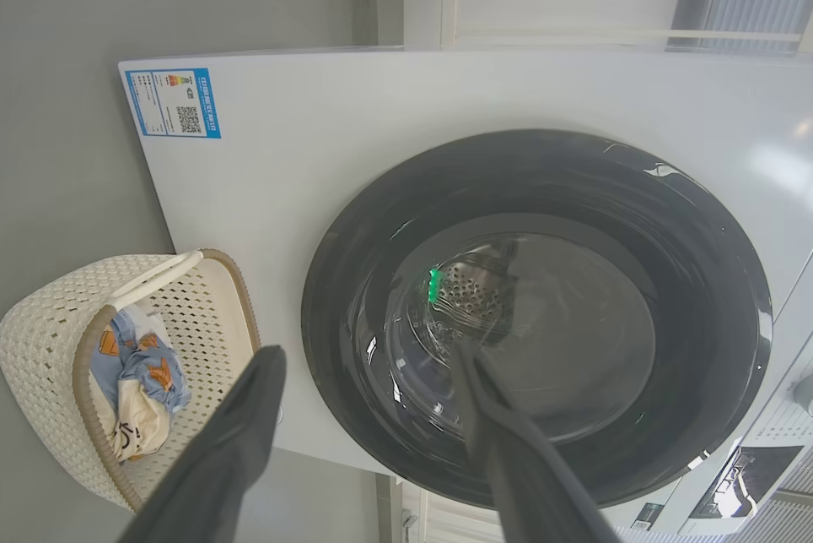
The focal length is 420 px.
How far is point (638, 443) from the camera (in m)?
0.454
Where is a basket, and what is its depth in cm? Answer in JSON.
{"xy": [220, 314], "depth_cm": 52.1}
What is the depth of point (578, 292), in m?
0.457
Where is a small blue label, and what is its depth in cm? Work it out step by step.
Location: (171, 93)
Opposite edges: (172, 69), (174, 136)
Size in pixels = √((174 - 172)² + (136 - 69)²) = 67 px
Actual size ≈ 6.4 cm
Distance from the camera = focal length × actual size / size in pixels = 420 × 6.4 / 67 = 40.1 cm
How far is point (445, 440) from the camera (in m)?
0.543
